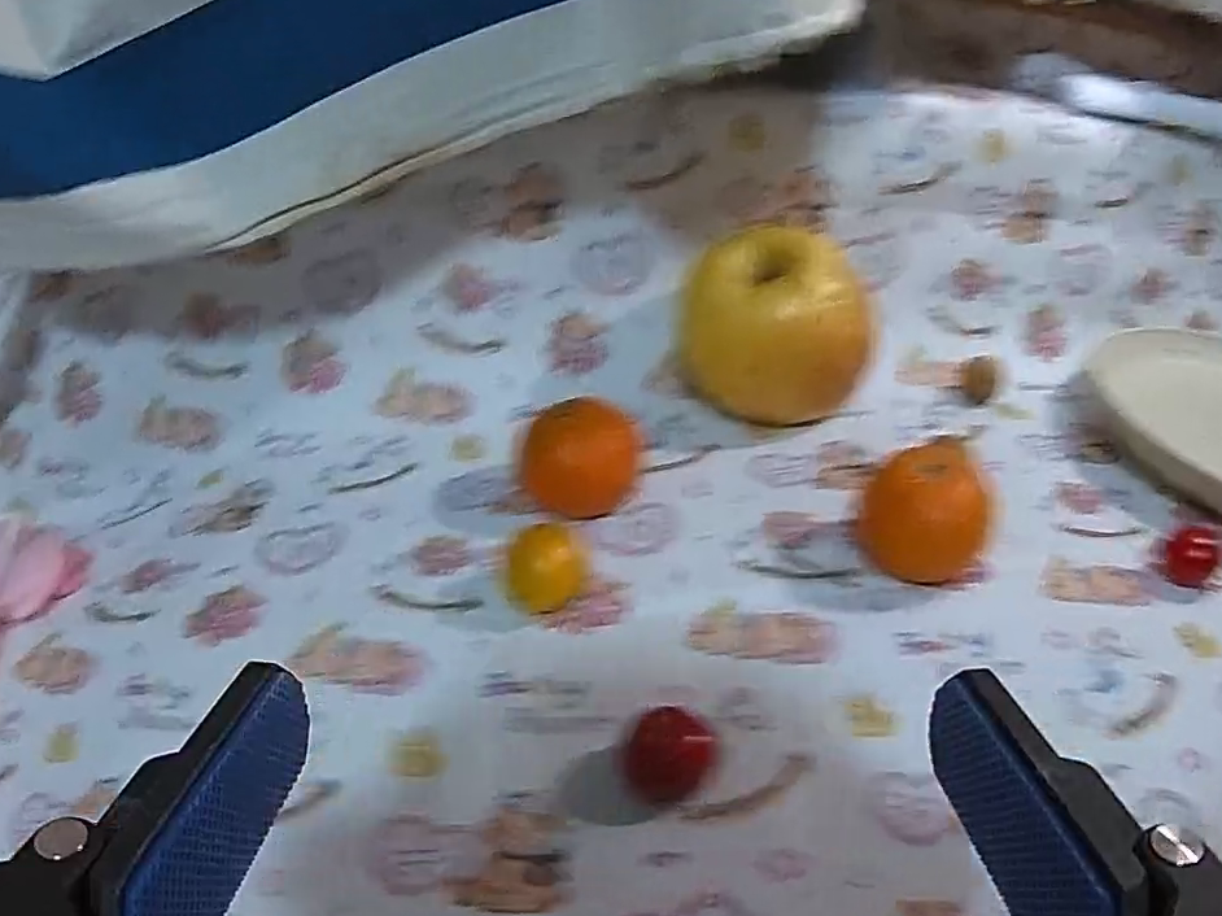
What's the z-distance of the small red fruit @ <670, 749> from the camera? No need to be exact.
19 cm
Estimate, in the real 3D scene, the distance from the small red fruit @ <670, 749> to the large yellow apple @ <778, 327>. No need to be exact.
18 cm
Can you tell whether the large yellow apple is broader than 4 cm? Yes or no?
yes
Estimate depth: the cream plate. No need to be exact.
34 cm
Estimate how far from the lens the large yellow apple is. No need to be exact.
32 cm
